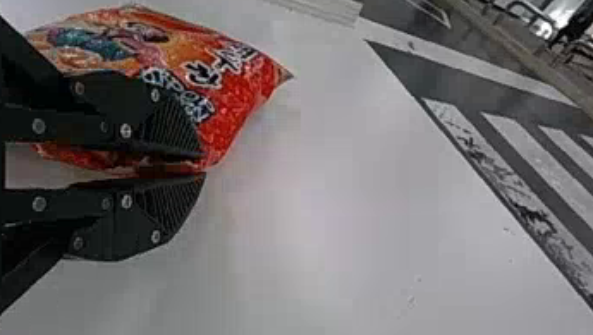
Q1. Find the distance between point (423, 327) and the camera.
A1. About 24.8 centimeters.

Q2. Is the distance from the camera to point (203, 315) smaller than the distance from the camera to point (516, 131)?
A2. Yes.

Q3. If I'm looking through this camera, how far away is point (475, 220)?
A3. About 37.0 centimeters.

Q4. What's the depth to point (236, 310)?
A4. About 20.7 centimeters.

